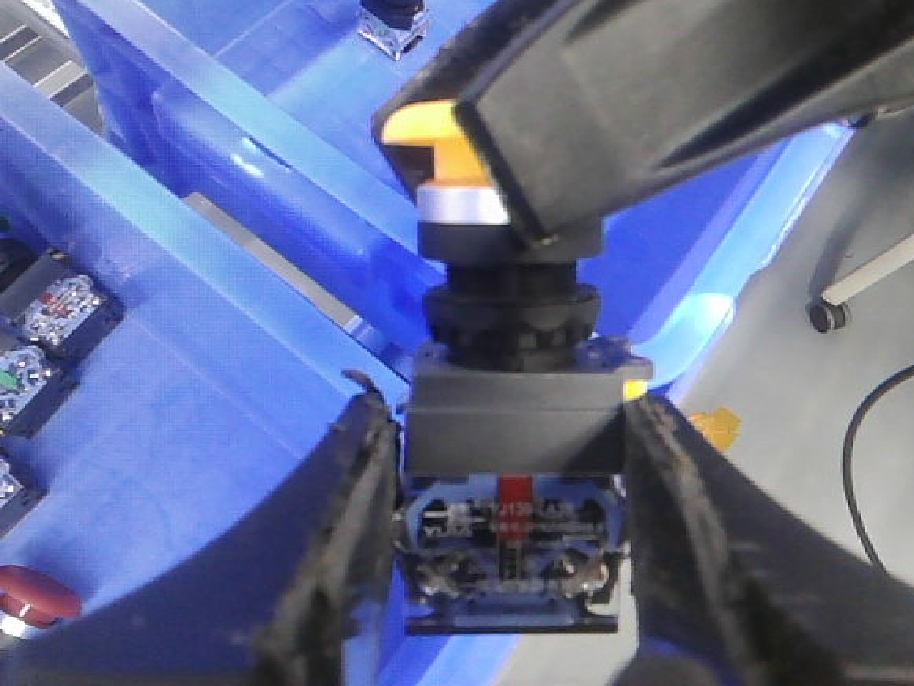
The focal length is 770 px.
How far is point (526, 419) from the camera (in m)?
0.114
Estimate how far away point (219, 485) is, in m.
0.366
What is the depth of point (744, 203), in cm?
29.3
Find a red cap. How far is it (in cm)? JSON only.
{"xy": [29, 587], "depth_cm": 31.1}
